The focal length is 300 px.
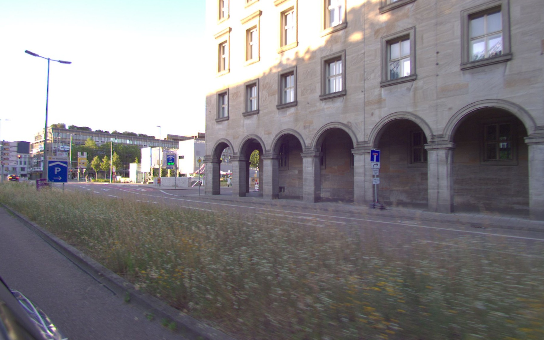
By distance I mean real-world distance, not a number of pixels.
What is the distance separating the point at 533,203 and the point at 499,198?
50.2 inches

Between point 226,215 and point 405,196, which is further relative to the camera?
point 405,196

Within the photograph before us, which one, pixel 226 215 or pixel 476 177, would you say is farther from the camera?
pixel 476 177

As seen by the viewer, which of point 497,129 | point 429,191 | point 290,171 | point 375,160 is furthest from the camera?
point 290,171

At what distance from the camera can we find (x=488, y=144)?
1540cm

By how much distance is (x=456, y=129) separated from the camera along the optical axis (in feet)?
44.5

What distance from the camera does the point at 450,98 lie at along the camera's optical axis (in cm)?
1331

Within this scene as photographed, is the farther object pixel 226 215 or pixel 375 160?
pixel 375 160

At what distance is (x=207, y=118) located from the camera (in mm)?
26449

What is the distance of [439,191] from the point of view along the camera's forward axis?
13.6m

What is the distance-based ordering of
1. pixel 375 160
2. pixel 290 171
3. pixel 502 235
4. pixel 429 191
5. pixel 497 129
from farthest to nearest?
1. pixel 290 171
2. pixel 497 129
3. pixel 429 191
4. pixel 375 160
5. pixel 502 235

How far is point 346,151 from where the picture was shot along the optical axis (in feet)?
67.8

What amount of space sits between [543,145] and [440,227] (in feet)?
16.8

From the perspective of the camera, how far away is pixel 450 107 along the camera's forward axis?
13.3 m

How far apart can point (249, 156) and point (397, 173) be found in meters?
15.1

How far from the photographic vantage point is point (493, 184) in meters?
15.0

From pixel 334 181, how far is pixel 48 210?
1683 cm

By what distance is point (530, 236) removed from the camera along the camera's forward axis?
903cm

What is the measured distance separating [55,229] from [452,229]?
12.1 meters

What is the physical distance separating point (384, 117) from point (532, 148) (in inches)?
269

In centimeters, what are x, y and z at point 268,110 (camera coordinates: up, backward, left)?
(416, -2120, 23)

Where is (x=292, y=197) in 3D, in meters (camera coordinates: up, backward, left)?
(-2.14, -23.52, -1.65)

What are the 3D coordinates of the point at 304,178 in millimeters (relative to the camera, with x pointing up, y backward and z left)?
(-678, -23131, -2559)
